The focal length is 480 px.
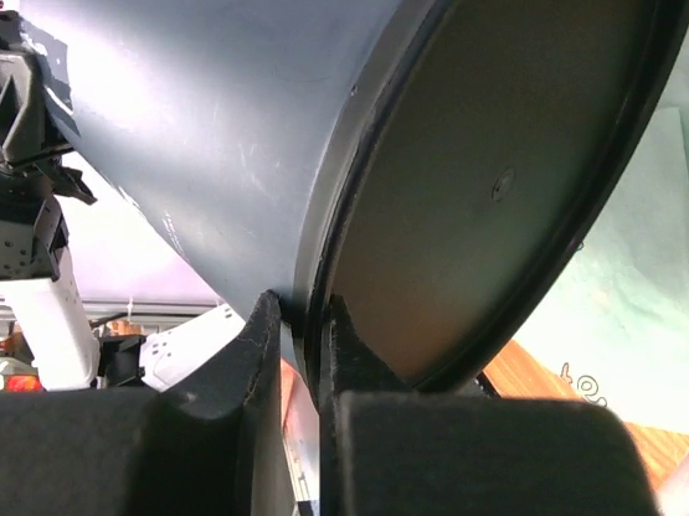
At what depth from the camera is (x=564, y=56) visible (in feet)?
0.58

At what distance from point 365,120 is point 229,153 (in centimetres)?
4.4

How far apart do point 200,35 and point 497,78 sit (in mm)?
97

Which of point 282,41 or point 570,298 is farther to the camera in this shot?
point 570,298

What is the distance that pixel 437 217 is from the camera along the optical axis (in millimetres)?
182

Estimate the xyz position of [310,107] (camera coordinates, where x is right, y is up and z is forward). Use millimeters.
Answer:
(-8, 34, 106)

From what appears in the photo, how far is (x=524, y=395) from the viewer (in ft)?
1.32

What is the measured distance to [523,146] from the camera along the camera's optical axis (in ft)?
0.64

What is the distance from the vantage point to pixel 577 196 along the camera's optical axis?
9.90 inches

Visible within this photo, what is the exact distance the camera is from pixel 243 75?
4.57 inches

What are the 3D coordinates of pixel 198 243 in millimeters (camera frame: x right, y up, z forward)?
(-48, 5, 156)

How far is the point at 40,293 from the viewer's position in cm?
45.9

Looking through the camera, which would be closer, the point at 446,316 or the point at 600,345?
the point at 446,316

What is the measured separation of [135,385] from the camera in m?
0.57

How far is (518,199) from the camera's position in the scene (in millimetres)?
216

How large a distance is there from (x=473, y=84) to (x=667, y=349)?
0.23 m

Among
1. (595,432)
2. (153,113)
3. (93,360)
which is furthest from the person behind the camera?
(93,360)

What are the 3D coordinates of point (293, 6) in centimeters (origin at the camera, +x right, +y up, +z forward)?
(-1.2, 5.8, 10.8)

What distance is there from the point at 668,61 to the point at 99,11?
22.8cm

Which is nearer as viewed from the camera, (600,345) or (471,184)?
(471,184)

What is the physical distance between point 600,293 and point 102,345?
56.1cm

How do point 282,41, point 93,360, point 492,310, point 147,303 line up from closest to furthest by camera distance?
point 282,41
point 492,310
point 93,360
point 147,303

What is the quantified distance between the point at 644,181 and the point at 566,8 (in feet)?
0.61
